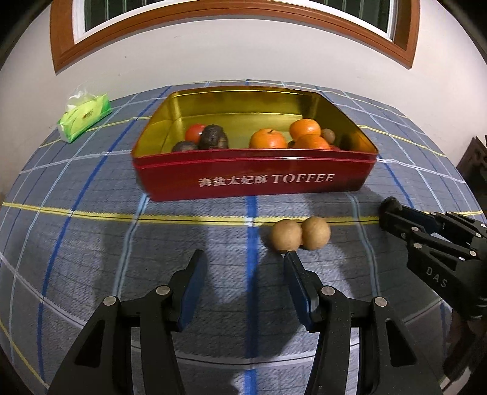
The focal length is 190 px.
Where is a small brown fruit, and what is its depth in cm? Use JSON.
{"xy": [315, 228], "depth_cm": 12.8}
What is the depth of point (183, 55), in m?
0.441
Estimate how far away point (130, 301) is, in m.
0.066
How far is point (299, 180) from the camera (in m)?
0.160
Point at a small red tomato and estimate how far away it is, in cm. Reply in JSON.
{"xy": [193, 132], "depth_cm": 19.4}
